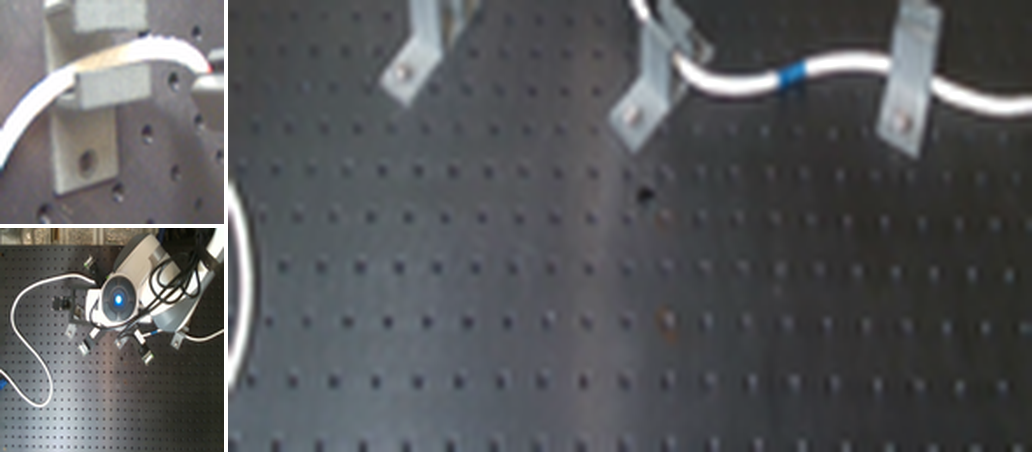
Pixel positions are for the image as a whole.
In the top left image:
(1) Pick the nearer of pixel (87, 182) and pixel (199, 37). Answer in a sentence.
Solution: Of pixel (87, 182) and pixel (199, 37), the one in front from the camera's view is pixel (87, 182).
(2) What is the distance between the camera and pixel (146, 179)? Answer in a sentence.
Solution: The distance from the camera to pixel (146, 179) comes out to 159 millimeters.
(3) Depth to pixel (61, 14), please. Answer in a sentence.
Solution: The camera sees pixel (61, 14) at a depth of 116 millimeters.
